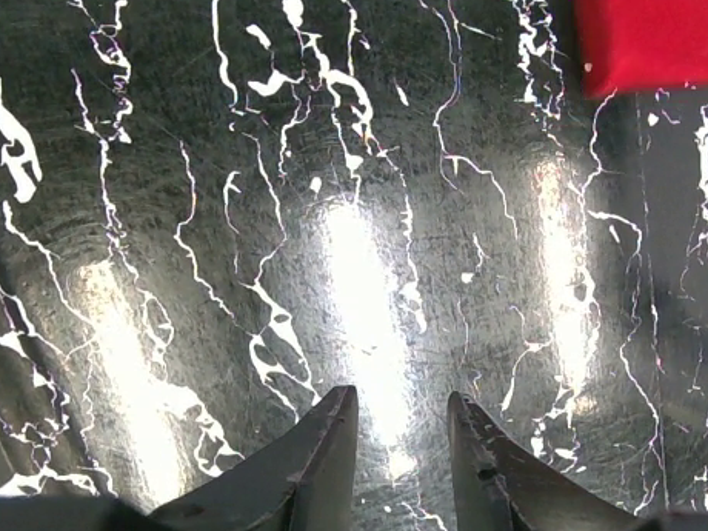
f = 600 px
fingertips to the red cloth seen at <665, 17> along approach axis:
246 millimetres
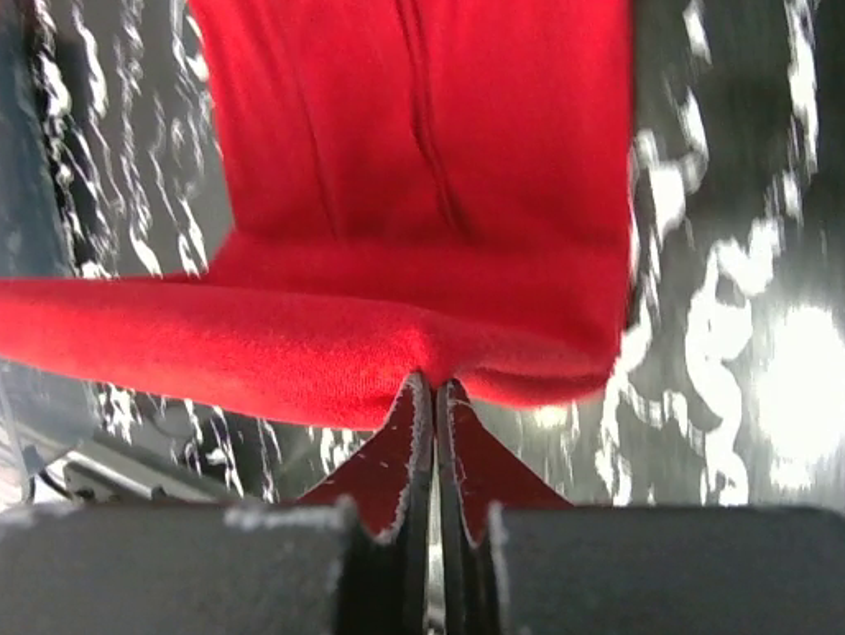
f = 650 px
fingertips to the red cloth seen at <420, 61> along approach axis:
197 millimetres
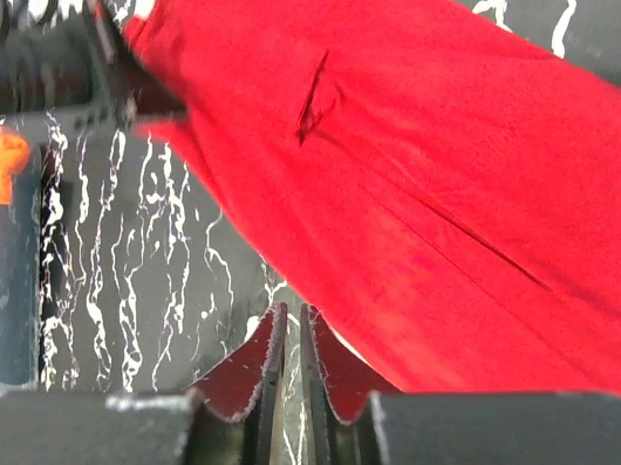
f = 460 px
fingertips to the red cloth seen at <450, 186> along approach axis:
161 millimetres
